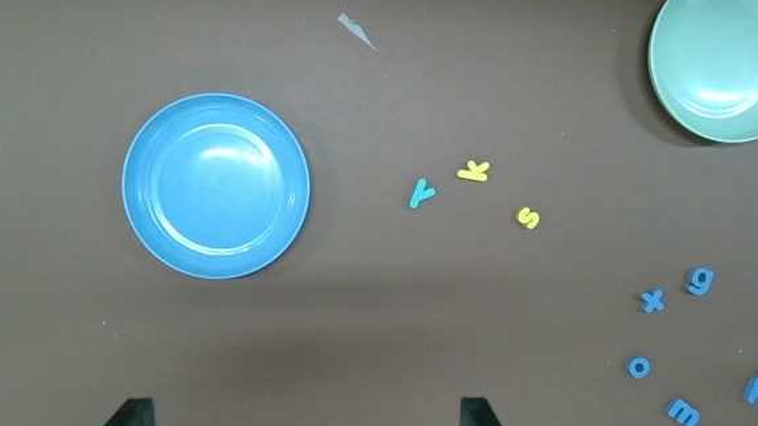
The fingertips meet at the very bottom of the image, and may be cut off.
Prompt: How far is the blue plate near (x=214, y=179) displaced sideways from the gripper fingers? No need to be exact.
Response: 5 in left.

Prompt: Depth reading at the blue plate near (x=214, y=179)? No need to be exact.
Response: 22 in.

